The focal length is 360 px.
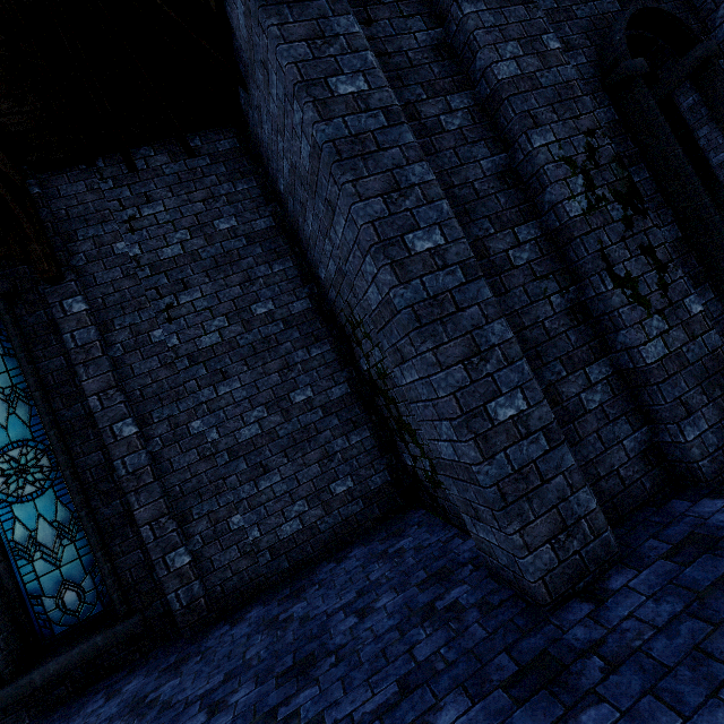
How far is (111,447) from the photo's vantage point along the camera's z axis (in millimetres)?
5023

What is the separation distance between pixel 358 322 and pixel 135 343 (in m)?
3.36

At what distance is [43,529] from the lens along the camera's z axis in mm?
5113

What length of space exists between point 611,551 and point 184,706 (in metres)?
4.12

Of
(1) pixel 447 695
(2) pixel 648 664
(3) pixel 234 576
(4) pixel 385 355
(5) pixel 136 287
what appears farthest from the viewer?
(5) pixel 136 287

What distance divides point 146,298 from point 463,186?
4.78 meters

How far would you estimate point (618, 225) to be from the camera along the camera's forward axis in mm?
3426

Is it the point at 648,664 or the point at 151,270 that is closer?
the point at 648,664

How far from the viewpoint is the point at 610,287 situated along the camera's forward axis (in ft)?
10.8

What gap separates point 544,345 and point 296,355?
3718mm

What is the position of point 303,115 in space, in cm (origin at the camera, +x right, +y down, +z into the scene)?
(-49, -206, 304)

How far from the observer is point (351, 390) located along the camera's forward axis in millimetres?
5953

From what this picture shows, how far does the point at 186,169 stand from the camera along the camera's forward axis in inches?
237

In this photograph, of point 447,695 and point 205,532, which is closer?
point 447,695

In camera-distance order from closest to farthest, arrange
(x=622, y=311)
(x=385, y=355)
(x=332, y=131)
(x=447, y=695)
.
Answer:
(x=447, y=695)
(x=332, y=131)
(x=622, y=311)
(x=385, y=355)

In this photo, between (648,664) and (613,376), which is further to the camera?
(613,376)

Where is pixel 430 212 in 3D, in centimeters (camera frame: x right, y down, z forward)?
(57, -125, 301)

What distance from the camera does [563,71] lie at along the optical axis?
143 inches

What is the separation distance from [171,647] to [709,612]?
18.9ft

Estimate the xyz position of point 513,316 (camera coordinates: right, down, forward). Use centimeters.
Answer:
(139, -42, 334)

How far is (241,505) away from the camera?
5.31m

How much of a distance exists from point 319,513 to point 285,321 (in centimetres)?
305

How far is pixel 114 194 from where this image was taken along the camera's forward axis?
569 cm
